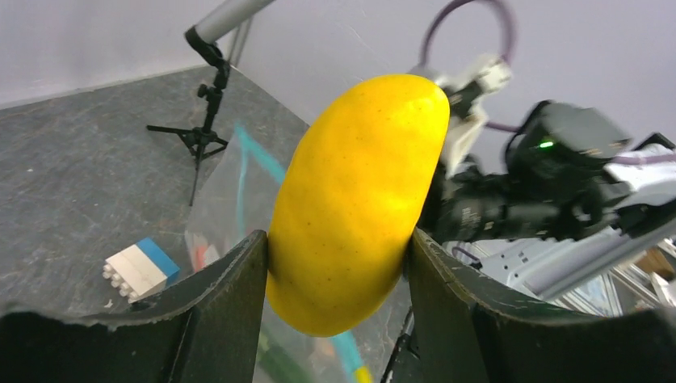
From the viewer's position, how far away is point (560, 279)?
80.1 centimetres

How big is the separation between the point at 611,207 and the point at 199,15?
828 millimetres

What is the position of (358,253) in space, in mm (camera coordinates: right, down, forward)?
(8, 22, 124)

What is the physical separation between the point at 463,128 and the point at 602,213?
0.160 m

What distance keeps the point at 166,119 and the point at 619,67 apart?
834 mm

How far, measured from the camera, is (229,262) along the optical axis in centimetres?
10.4

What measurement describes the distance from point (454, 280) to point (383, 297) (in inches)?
2.31

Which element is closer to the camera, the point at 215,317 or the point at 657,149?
the point at 215,317

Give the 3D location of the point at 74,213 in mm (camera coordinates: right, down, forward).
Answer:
(-358, 30, 474)

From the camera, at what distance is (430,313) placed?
9.9cm

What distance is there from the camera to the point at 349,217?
121 mm

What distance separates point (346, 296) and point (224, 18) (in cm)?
45.3

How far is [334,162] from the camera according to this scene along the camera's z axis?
0.120 meters

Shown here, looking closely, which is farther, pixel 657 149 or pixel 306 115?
pixel 306 115

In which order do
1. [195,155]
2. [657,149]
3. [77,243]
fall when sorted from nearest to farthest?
1. [657,149]
2. [77,243]
3. [195,155]

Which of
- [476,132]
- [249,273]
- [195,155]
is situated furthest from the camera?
[195,155]

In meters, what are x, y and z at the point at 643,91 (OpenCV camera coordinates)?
(0.540, -0.176, 0.605)

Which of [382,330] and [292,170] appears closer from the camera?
[292,170]

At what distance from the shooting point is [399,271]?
0.452ft

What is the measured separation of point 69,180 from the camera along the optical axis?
0.502 m

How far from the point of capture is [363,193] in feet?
0.390

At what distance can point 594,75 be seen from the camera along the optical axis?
62.5 cm

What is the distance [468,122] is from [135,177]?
0.523 meters
